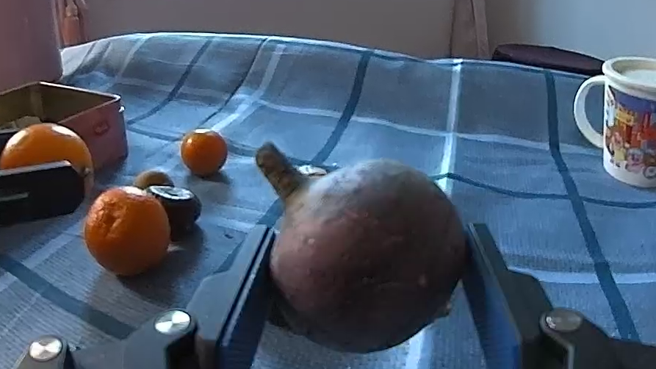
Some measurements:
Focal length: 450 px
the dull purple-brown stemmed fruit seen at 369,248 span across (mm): 44
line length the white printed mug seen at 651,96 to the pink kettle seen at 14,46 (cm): 68.3
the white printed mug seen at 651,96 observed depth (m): 0.305
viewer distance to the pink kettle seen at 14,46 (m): 0.432
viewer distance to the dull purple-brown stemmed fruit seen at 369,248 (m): 0.090
